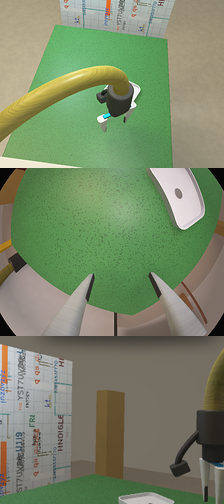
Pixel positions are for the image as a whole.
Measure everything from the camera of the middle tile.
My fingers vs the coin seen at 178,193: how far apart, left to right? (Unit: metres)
right by 0.095

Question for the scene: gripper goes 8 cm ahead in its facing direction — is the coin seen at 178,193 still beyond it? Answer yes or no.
no

